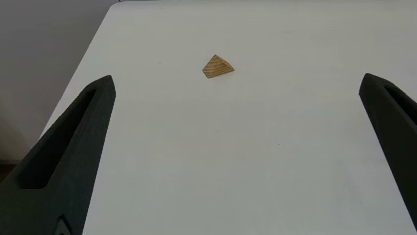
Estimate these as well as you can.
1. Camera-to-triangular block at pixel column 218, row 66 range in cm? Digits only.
52.5
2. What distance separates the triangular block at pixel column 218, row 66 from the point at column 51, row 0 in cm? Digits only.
46.6
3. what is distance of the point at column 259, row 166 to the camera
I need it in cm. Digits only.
38.8
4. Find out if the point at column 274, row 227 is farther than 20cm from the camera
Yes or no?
Yes.
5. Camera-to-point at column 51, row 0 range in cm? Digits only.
73.3
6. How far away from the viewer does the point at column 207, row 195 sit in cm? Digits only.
36.3
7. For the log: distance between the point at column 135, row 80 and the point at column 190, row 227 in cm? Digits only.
26.2
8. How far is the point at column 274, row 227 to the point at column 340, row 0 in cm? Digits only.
55.5
